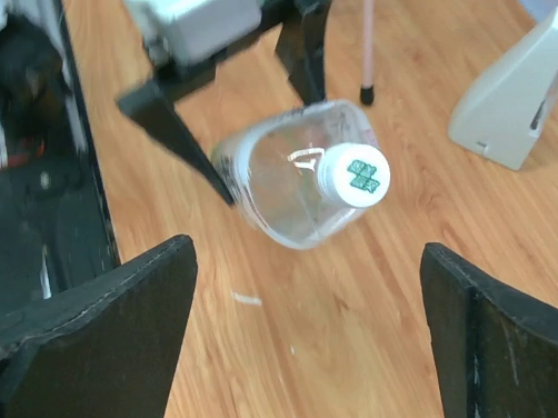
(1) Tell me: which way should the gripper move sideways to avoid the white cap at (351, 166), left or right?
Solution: Left
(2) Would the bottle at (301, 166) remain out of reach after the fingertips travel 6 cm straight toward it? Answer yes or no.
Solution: Yes
